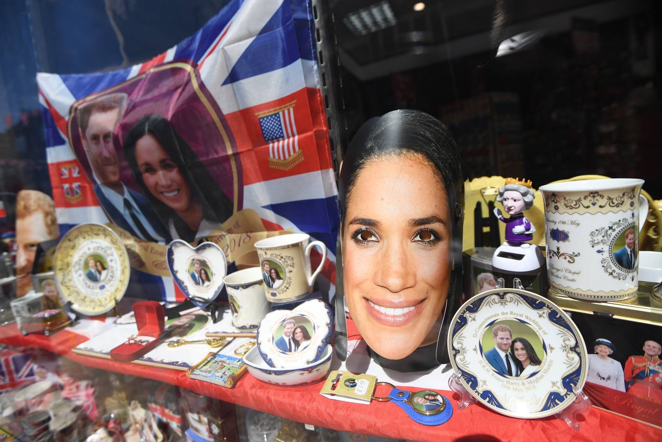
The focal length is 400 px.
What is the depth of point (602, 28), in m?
0.408
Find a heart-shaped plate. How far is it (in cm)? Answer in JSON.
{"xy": [295, 335], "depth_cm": 47.1}
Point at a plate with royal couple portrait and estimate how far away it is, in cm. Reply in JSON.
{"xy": [518, 352], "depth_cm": 37.4}
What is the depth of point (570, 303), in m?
0.370
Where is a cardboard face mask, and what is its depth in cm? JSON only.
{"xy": [398, 232], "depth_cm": 40.3}
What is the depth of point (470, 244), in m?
0.479
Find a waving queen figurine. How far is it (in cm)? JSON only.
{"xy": [516, 228], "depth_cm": 39.1}
